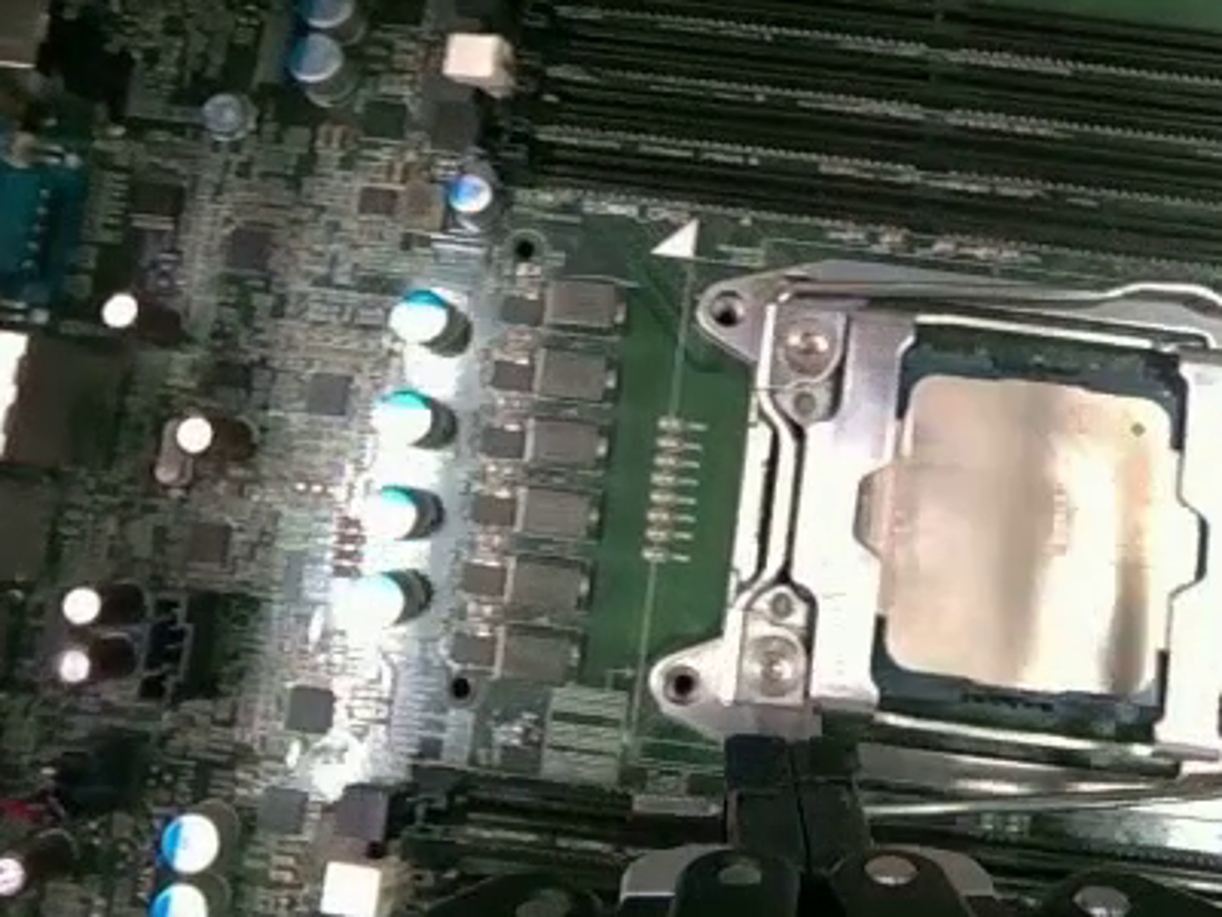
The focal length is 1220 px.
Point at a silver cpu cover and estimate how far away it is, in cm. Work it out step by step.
Pixel: (817, 496)
Edges: (998, 807), (1029, 289)
Apparent size = sqrt((1029 - 998)^2 + (807 - 289)^2) = 519 px
True size ≈ 7.6 cm
Distance from the camera = focal length * true size / apparent size = 1220 * 7.6 / 519 = 17.9 cm
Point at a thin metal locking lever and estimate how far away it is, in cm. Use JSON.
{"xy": [1159, 294], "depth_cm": 18.3}
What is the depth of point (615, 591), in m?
0.18
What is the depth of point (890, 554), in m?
0.17
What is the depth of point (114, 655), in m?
0.17
